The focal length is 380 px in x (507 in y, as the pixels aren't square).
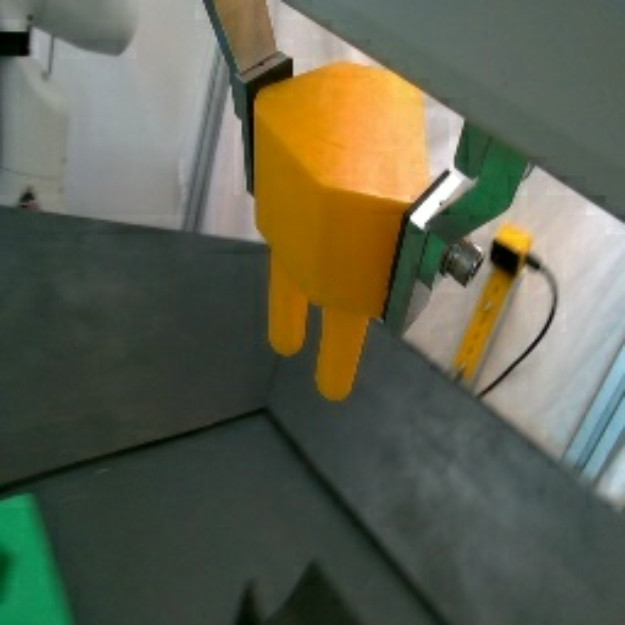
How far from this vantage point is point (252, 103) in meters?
0.141

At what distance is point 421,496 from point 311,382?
0.657ft

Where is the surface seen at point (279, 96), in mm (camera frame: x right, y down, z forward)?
(-9, -61, 141)

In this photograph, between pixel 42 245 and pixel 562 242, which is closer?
pixel 42 245

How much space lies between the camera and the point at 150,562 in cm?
35.3

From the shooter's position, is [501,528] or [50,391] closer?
[50,391]

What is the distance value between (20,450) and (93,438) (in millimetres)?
65

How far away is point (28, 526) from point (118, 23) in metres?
0.499

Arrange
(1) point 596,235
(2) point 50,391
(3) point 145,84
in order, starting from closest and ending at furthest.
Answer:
(2) point 50,391 < (1) point 596,235 < (3) point 145,84

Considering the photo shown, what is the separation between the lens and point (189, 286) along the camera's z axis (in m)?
0.527

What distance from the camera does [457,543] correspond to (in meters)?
0.450

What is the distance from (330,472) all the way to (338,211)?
0.443 m

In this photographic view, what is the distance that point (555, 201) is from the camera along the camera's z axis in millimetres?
551

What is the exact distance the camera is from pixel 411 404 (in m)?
0.540

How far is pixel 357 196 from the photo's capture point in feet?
0.387

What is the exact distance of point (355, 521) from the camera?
0.495 meters

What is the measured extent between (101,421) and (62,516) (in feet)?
0.270

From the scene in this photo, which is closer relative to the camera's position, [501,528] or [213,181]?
[501,528]

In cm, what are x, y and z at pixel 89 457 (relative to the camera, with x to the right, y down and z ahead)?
(-22.9, 11.3, 40.1)

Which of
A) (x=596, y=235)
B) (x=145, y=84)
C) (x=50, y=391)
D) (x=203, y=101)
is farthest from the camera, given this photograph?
(x=203, y=101)

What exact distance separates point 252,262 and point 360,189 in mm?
512

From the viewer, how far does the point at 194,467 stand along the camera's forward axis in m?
0.462

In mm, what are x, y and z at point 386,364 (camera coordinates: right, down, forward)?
(123, 56, 576)
